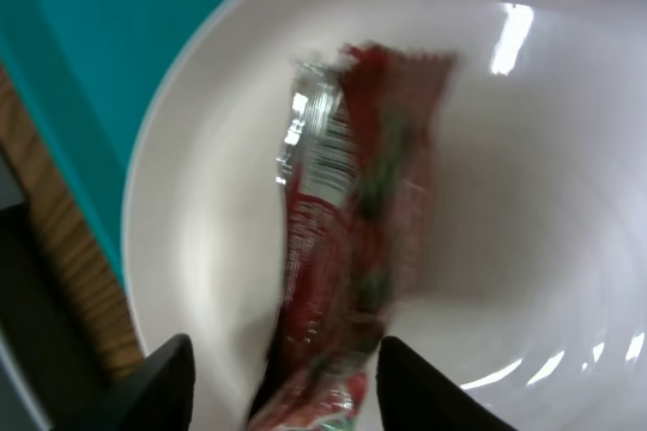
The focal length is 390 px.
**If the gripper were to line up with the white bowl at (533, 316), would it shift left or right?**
right

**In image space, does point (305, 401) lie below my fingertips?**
Yes

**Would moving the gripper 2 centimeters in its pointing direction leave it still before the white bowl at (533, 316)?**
No

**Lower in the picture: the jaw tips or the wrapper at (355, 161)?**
The jaw tips

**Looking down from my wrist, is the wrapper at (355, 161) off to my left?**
No

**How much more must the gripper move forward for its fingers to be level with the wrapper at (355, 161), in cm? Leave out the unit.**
1.2

